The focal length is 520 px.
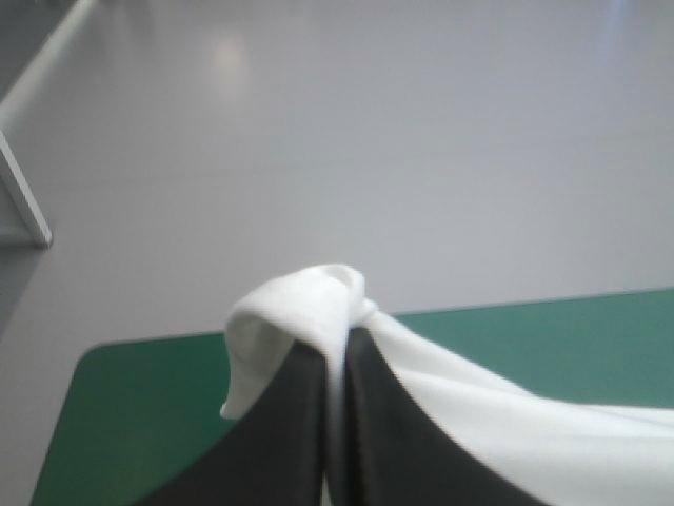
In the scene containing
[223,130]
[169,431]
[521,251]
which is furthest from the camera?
[223,130]

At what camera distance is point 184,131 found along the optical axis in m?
2.747

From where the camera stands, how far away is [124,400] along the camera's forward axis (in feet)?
2.242

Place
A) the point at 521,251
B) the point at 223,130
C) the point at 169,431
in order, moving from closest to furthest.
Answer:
the point at 169,431 < the point at 521,251 < the point at 223,130

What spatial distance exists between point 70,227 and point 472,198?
167.3cm

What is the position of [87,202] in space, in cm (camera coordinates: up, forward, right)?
(10.7, 233.4, -108.9)

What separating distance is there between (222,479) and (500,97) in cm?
288.4

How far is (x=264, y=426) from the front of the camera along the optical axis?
0.256 ft

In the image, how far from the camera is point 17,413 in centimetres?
156.3

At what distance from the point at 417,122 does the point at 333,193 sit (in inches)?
27.05

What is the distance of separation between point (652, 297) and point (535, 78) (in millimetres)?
2390

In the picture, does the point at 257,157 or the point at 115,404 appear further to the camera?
the point at 257,157

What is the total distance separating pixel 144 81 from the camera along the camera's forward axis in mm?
3218

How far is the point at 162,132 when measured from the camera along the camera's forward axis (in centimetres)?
275.7

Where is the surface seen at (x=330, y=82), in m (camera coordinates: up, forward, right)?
(0.830, 2.999, -0.016)

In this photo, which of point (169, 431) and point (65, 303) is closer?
point (169, 431)

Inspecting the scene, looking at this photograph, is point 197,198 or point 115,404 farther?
point 197,198

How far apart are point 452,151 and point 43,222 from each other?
5.824 ft

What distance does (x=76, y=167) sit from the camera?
2562mm

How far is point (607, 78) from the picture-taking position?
9.173 ft

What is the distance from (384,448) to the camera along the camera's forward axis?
71 millimetres

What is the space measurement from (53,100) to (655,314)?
3287 mm

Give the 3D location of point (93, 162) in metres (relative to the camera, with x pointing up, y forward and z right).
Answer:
(0.315, 2.577, -1.177)
